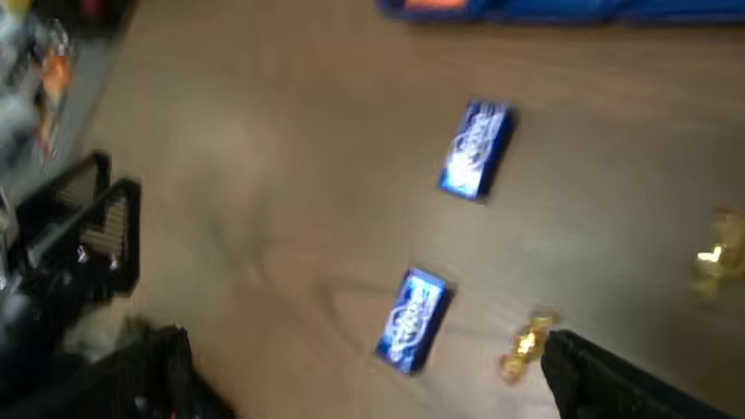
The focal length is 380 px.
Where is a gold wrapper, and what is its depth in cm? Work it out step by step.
Pixel: (719, 262)
Opposite edges: (719, 212), (719, 291)
Apparent span = 291 - 212 = 79 px
Actual span ~ 4.9 cm
Depth = focal length * actual span / apparent span = 380 * 4.9 / 79 = 23.6 cm
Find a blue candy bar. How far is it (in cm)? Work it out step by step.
Pixel: (425, 295)
Opposite edges: (395, 367), (432, 275)
Apparent span = sqrt((432 - 395)**2 + (367 - 275)**2) = 99 px
Actual span ~ 8.0 cm
Depth = focal length * actual span / apparent span = 380 * 8.0 / 99 = 30.7 cm
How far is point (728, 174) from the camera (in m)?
0.237
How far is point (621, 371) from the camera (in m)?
0.073
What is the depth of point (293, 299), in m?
0.401
